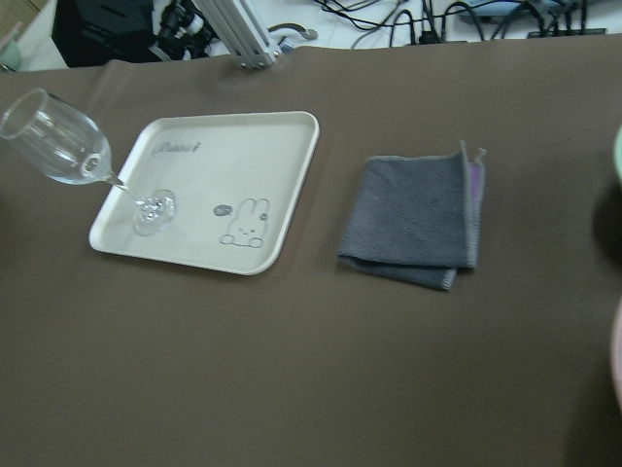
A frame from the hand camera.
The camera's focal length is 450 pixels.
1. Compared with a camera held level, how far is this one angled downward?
53°
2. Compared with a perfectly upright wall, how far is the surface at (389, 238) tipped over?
85°
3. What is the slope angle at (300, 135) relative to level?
3°
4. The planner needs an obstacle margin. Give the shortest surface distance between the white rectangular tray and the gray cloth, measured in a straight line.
7.5 cm
